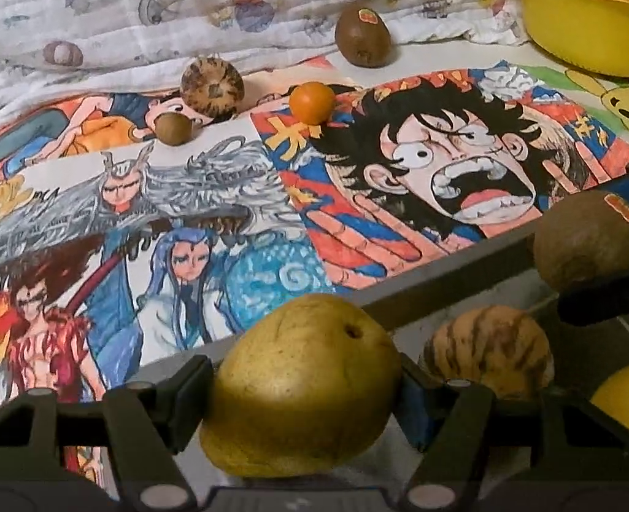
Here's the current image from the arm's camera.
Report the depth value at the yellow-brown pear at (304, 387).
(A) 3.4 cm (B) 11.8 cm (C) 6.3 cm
B
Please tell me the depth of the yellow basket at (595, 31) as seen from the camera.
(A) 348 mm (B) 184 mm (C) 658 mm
A
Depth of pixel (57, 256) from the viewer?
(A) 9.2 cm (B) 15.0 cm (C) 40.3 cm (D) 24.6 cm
D
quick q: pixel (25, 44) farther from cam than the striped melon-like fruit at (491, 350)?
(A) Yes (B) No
A
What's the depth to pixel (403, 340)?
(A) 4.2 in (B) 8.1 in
B
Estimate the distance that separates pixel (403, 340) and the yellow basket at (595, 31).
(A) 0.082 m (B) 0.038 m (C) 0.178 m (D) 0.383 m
D
